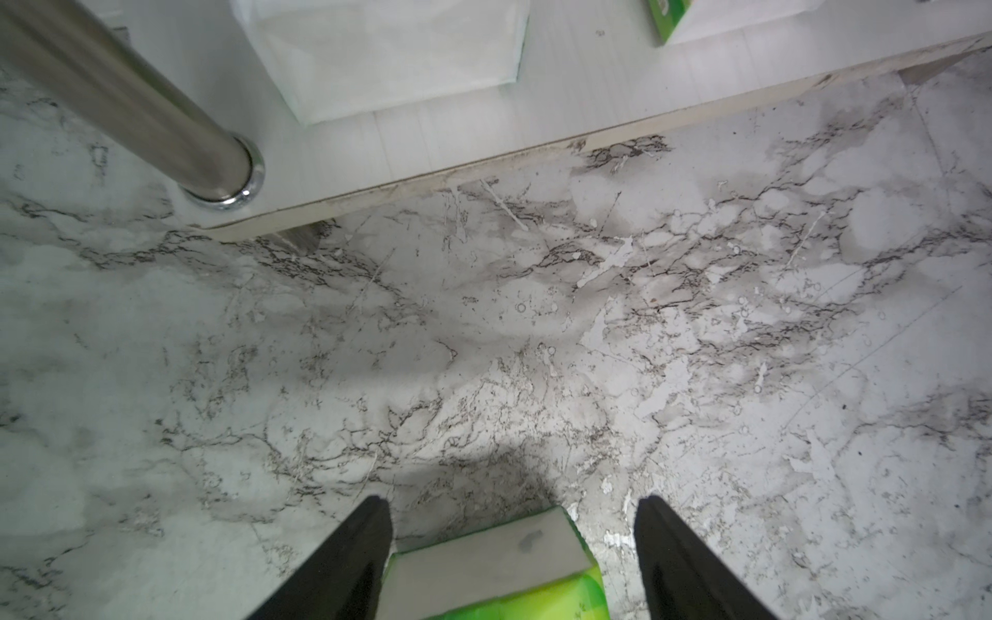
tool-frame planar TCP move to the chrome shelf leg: Left by 10 centimetres; up by 9 centimetres
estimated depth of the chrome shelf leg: 9 centimetres
